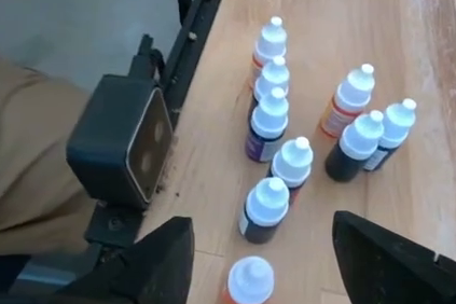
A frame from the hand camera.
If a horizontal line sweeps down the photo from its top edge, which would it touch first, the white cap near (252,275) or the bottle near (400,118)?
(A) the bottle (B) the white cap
(A)
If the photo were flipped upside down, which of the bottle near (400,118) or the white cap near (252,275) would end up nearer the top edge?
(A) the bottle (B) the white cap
(B)
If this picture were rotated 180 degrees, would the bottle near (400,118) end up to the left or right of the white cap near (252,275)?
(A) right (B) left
(B)
